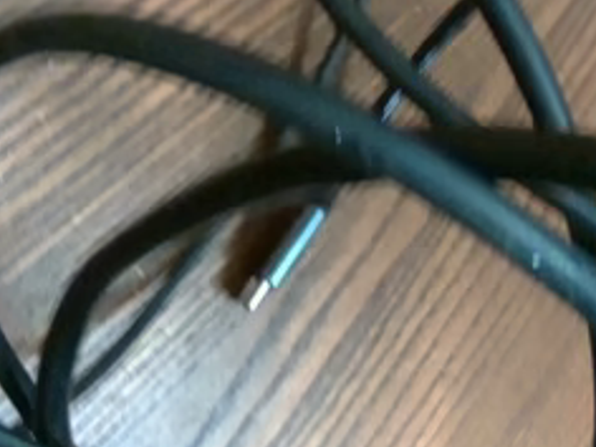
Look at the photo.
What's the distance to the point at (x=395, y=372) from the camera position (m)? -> 0.231m.
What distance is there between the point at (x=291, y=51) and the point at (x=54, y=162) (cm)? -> 6.1cm.
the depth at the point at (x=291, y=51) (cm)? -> 19.0cm.
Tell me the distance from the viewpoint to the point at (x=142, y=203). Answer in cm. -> 17.3cm.
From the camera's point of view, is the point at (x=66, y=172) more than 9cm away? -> Yes.
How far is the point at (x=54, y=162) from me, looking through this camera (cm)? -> 16.0cm.
